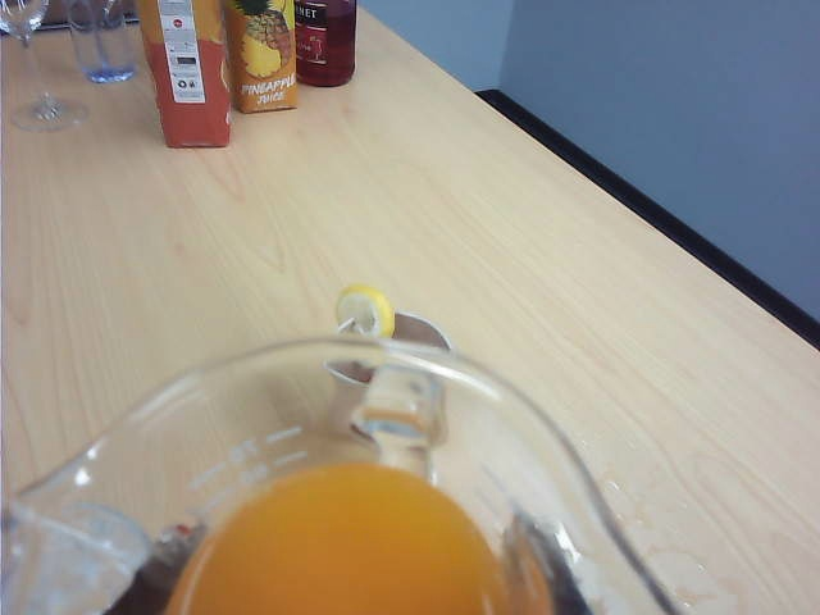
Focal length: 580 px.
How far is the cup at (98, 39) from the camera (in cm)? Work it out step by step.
Physical span ≈ 6.4 cm
Opposite edges: (73, 45), (127, 33)
Apparent span = √((127 − 73)² + (45 − 33)²) = 55 px
Distance = focal length × physical span ÷ apparent span = 580 × 6.4 ÷ 55 = 67.5 cm
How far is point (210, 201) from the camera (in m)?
0.581
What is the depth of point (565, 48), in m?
2.217
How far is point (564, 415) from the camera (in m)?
0.436
